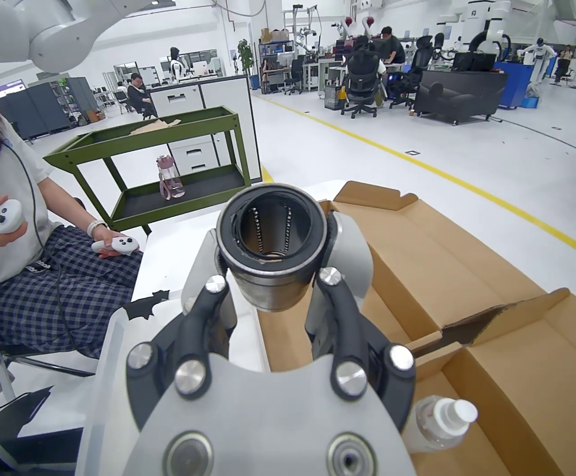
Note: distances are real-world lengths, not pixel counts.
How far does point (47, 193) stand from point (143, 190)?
1.918 ft

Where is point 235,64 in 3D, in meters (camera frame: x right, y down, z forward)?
(-1.204, -4.436, 5.643)

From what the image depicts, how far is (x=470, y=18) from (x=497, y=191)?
3.044 meters

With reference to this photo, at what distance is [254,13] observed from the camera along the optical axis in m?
5.305

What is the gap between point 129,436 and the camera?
0.254 m

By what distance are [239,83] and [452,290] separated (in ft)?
6.387

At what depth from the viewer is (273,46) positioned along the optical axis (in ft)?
17.726

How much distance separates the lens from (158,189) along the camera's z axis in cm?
122.6

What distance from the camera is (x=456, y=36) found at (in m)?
2.922

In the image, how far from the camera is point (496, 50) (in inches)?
104.76

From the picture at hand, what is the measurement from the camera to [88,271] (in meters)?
0.610

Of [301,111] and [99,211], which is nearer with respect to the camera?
[99,211]

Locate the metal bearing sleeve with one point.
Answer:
(271, 245)

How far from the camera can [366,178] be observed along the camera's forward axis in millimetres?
1957

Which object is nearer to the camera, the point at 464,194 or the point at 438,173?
the point at 464,194

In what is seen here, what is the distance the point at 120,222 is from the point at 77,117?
6539 millimetres

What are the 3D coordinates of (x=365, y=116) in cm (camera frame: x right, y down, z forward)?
(150.5, -196.1, 368.7)

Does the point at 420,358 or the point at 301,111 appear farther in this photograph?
the point at 301,111
